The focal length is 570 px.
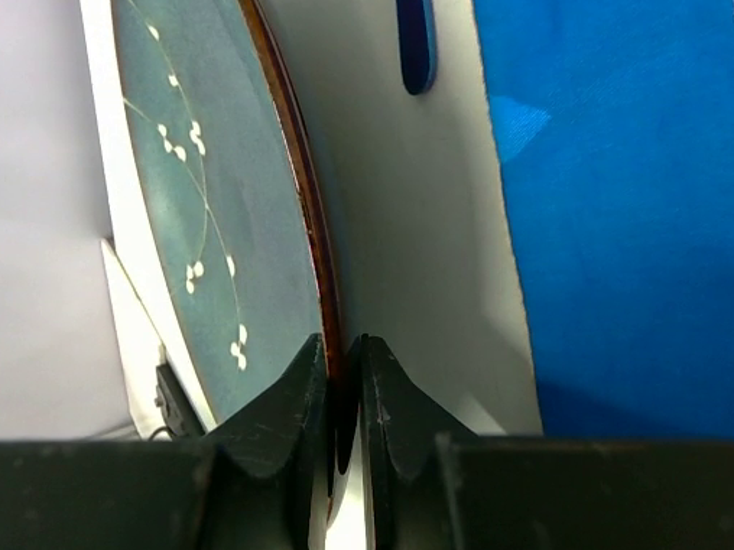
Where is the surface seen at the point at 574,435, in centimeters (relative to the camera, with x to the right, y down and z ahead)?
(4.1, 3.2, 11.4)

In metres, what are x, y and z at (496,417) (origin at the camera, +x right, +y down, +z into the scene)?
(0.030, 0.034, 0.136)

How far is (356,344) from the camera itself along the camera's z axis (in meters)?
0.132

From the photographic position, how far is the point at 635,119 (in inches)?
3.50

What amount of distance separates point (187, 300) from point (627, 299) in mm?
210

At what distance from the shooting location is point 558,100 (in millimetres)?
99

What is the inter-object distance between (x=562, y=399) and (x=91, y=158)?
532mm

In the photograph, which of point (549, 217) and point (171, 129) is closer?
point (549, 217)

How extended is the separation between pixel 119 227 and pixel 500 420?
461 mm

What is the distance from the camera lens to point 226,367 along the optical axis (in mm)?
245

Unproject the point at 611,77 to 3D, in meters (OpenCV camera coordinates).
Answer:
(0.039, -0.031, 0.090)

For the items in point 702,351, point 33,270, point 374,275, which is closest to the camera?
point 702,351

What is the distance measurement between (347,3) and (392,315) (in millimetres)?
85

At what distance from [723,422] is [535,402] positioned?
0.040 meters

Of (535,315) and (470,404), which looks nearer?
(535,315)

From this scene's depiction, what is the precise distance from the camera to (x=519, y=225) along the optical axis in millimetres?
113

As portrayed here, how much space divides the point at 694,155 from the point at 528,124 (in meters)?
0.030

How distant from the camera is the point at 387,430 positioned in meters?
0.083

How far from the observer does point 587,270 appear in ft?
0.338

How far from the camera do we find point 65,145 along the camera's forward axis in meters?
0.511

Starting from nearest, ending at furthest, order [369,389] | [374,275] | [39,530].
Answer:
[39,530] → [369,389] → [374,275]

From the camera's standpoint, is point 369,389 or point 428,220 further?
point 428,220

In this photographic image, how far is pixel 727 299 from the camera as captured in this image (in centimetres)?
8.4
